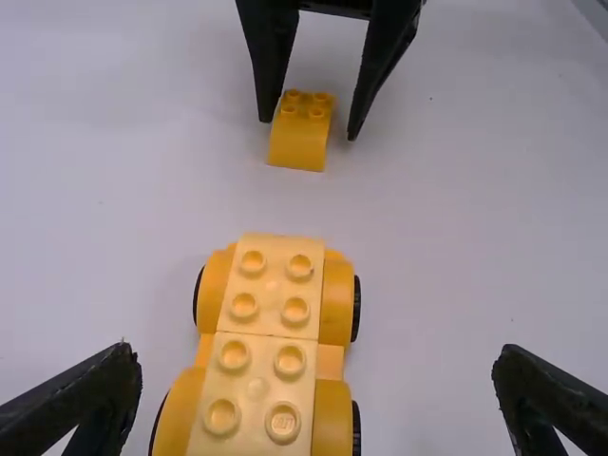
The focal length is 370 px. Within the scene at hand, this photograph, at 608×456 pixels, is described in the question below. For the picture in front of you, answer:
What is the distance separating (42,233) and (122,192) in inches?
1.62

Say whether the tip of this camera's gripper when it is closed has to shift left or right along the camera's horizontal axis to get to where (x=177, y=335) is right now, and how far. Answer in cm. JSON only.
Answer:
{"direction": "left", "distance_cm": 5.6}

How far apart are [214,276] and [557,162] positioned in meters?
0.219

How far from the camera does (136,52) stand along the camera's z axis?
287mm

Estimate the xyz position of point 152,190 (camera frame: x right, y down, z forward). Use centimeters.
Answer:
(-8.6, -2.2, 19.8)

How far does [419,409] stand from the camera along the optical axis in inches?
5.42

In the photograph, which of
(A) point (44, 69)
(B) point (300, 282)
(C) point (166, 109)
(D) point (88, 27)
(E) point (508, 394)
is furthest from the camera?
(D) point (88, 27)

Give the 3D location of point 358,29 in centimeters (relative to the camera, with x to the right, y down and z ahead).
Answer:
(4.1, -18.0, 32.9)

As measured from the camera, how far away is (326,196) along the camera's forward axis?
0.202m

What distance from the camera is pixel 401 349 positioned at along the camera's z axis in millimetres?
152

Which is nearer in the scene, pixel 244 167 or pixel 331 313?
pixel 331 313

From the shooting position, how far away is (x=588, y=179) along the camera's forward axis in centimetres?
22.1

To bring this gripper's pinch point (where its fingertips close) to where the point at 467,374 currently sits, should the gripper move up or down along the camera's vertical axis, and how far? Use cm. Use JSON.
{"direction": "down", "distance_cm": 2.2}

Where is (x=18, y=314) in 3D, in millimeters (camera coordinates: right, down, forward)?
(-122, 35, 153)

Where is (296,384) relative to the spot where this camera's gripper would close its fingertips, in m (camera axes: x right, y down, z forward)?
(-0.005, 0.009, 0.010)

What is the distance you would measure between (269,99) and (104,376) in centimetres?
17.3

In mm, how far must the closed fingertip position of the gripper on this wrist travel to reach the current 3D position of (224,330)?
34

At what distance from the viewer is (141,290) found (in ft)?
0.532

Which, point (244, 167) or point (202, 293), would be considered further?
point (244, 167)

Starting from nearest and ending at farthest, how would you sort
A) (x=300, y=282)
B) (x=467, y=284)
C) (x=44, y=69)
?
(x=300, y=282)
(x=467, y=284)
(x=44, y=69)

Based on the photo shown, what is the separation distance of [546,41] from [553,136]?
0.494 feet

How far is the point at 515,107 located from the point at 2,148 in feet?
1.092

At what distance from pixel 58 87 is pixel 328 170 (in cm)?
19.9

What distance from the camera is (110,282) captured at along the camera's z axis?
0.538 feet

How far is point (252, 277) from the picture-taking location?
12.5cm

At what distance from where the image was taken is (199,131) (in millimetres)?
231

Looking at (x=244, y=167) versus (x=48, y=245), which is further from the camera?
(x=244, y=167)
